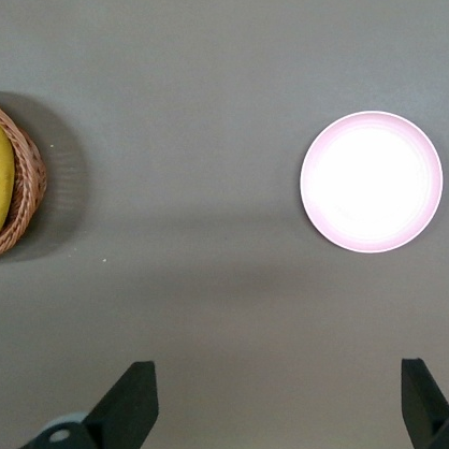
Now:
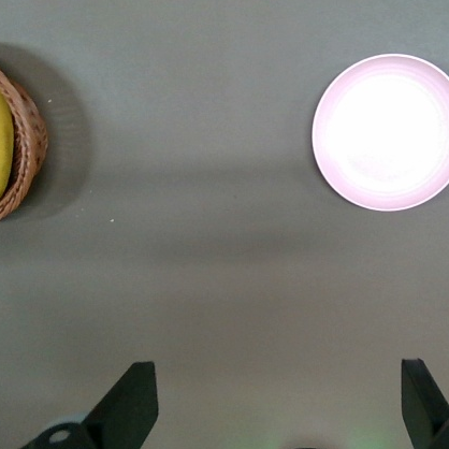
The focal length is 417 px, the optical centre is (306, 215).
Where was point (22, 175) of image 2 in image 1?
[20, 215]
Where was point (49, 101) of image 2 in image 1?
[52, 146]
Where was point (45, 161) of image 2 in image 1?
[42, 202]
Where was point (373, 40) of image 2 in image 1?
[355, 98]
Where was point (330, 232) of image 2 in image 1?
[316, 273]
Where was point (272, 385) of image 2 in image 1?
[257, 426]
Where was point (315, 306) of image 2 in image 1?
[300, 345]
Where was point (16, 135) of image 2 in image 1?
[17, 177]
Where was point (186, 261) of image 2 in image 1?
[176, 301]
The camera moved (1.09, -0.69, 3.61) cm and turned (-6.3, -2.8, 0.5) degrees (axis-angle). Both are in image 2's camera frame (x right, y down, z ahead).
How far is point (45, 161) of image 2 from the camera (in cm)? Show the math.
Match in image 1: (42, 202)
Lens distortion: small
Without the rotation = (42, 202) rotated by (6.3, 2.8, -0.5) degrees = (67, 159)
Disparity in x = 67 - 45 = 22 px
Pixels from centre = 67 - 306 = -239 px
Depth = (focal length · move right - pixels from centre · move ahead) / disparity = (417 · 1.09 - (-239) · 3.61) / 22 = (454.53 - (-862.79)) / 22 = 1317.32 / 22 = 59.9 cm
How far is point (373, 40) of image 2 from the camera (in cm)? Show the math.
Match in image 1: (355, 98)
Lens distortion: small
Without the rotation = (355, 98) rotated by (6.3, 2.8, -0.5) degrees = (377, 45)
Disparity in y = 45 - 40 = 5 px, too small to triangulate
Estimated depth ≈ 51.7 cm
